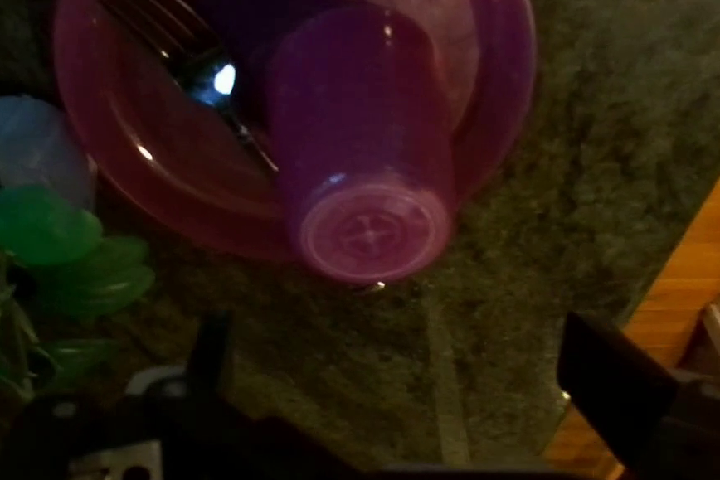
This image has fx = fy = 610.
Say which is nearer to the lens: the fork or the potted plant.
The potted plant.
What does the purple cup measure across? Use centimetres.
6.1 cm.
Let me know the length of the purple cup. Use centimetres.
10.2 cm.
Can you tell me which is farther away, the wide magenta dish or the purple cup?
The wide magenta dish.
